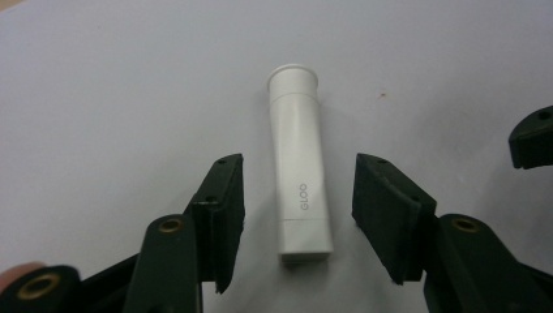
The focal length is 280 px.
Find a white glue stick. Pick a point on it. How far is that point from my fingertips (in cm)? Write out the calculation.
Where the fingertips would meet: pixel (300, 175), depth ≈ 11.4 cm
White glue stick: pixel (300, 167), depth ≈ 11.6 cm
Ahead = object depth − fingertip depth = 11.6 − 11.4 = 0.2 cm
Right of the fingertips ≈ 0.0 cm
Down from the fingertips ≈ -0.3 cm
Total distance = √(ahead² + right² + down²) = √(0.2² + 0.0² + (-0.3)²) = 0.4 cm
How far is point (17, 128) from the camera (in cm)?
15.9
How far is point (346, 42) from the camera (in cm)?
18.9
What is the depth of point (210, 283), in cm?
11.3
